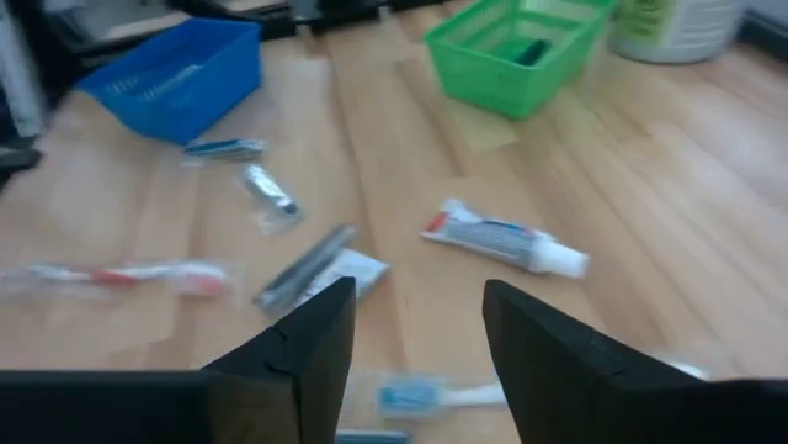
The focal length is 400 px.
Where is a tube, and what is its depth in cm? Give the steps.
Location: (500, 238)
Endpoints: (435, 217), (586, 264)
Apparent span = sqrt((586 - 435)**2 + (264 - 217)**2) = 158 px
True span ~ 10.2 cm
Depth = focal length * true span / apparent span = 400 * 10.2 / 158 = 25.8 cm
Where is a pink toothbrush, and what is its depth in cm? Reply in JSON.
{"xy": [117, 278], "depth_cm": 28.0}
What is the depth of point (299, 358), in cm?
6.3
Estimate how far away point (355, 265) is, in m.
0.261
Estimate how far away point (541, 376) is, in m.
0.074
